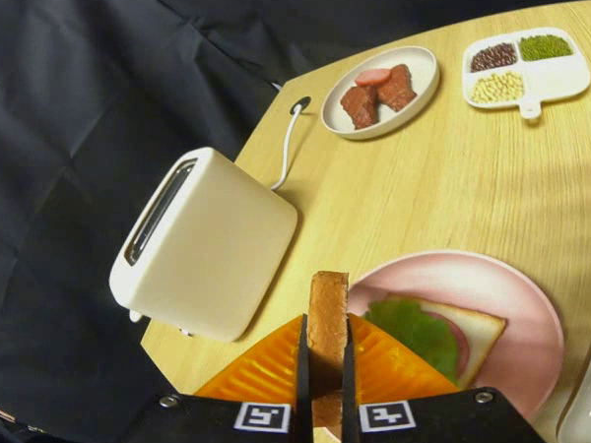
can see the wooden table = true
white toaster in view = true
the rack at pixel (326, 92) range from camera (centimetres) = not in frame
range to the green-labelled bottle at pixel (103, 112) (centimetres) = no green-labelled bottle in view
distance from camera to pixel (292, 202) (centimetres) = 44.9
